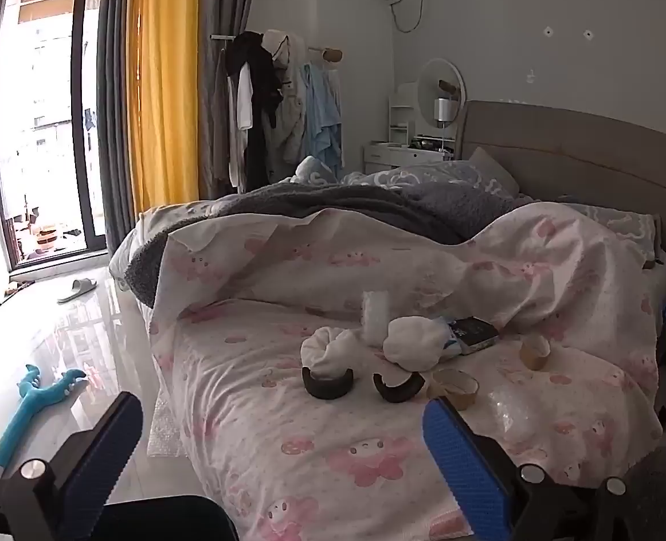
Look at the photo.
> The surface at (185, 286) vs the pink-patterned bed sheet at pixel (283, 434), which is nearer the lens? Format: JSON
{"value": "pink-patterned bed sheet at pixel (283, 434)"}
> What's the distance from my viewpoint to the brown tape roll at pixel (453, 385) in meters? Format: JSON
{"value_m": 0.329}
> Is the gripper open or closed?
Open
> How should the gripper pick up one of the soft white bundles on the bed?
Close gently around its middle and lift slowly, taking care not to snag the sheet beneath.
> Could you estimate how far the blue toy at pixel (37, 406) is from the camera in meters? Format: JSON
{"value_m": 0.719}
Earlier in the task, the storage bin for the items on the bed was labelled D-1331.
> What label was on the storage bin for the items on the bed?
The storage bin was labelled D-1331.
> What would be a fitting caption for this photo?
A robot gripper faces an unmade bed with assorted small items on it in a bedroom.
